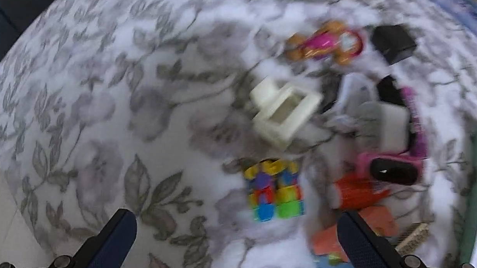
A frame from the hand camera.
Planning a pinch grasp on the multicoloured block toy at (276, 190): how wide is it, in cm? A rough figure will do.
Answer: It's about 4 cm across.
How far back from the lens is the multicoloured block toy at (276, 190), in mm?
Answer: It's about 157 mm away.
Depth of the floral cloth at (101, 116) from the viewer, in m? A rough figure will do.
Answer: Maybe 0.22 m.
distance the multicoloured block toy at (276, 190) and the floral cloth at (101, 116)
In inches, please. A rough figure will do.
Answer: Roughly 8 in in a straight line.
